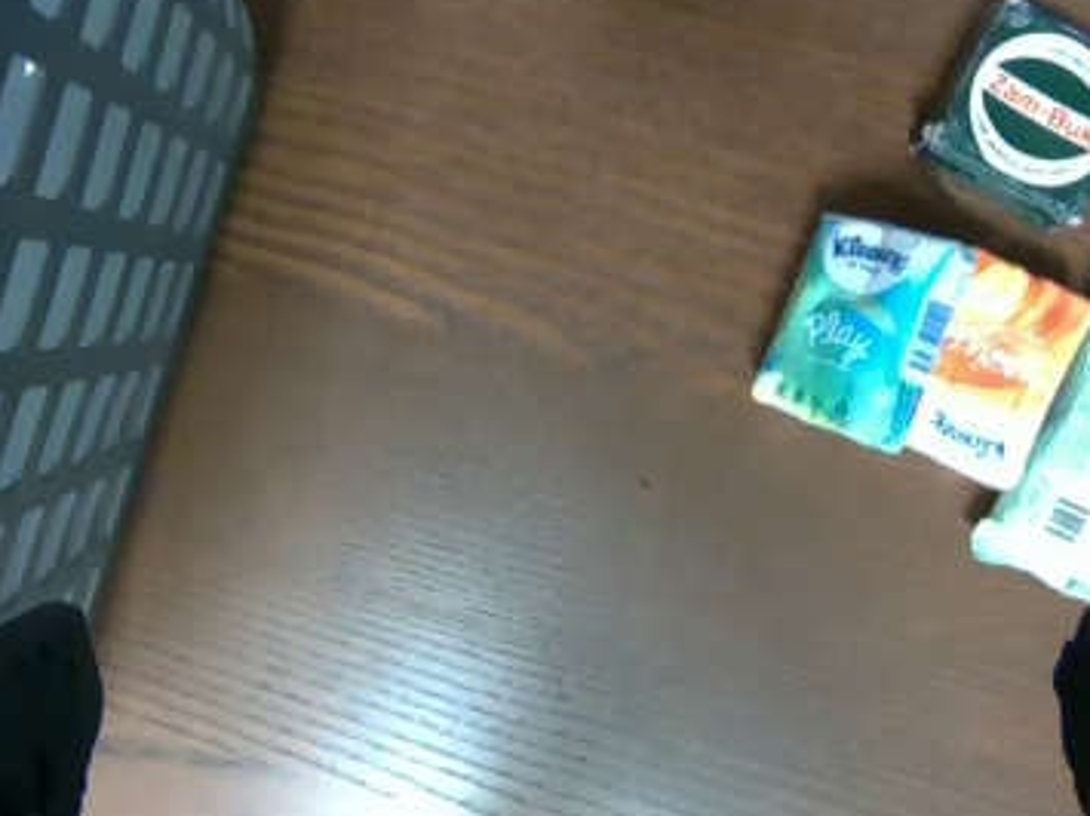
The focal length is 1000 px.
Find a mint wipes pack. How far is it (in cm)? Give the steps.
Location: (879, 283)
Opposite edges: (823, 428), (902, 231)
Size in pixels = √((902 - 823)² + (428 - 231)²) = 212 px
Real size ≈ 7.3 cm
Distance from the camera = focal length · real size / size in pixels = 1000 · 7.3 / 212 = 34.4 cm
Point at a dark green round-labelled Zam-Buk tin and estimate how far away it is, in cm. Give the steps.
Location: (1048, 93)
Opposite edges: (992, 192), (1082, 34)
Size in pixels = √((1082 - 992)² + (192 - 34)²) = 182 px
Real size ≈ 6.6 cm
Distance from the camera = focal length · real size / size in pixels = 1000 · 6.6 / 182 = 36.3 cm
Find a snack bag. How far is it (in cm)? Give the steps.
Location: (1023, 320)
Opposite edges: (952, 464), (1037, 276)
Size in pixels = √((1037 - 952)² + (464 - 276)²) = 206 px
Real size ≈ 7.3 cm
Distance from the camera = focal length · real size / size in pixels = 1000 · 7.3 / 206 = 35.4 cm
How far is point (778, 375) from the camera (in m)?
0.356
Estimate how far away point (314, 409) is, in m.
0.383
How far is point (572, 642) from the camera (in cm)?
37.7
